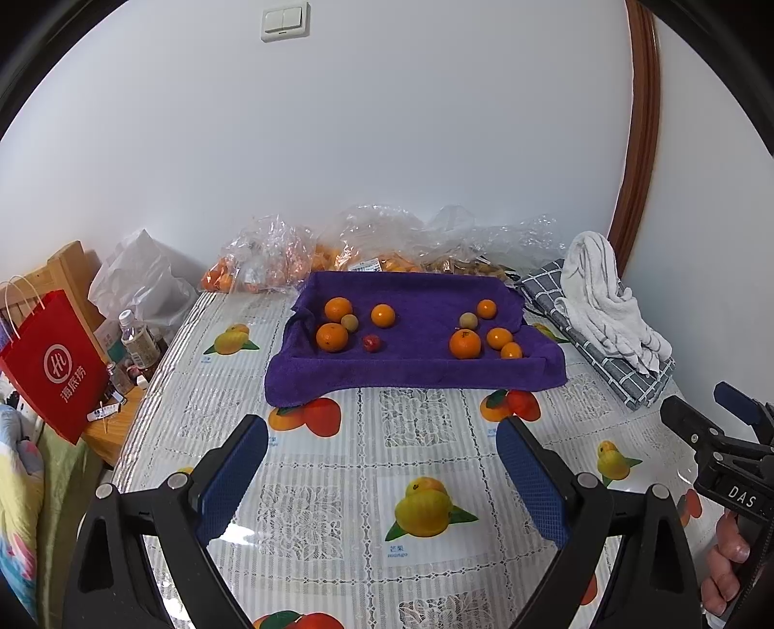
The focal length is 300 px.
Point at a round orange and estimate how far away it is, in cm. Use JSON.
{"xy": [463, 343], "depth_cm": 37.0}
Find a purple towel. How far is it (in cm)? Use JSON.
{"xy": [536, 372], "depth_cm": 34.6}
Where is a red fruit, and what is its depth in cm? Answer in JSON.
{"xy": [522, 402], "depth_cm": 34.0}
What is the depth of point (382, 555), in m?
0.206
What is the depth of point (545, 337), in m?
0.378
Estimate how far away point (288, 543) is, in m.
0.207
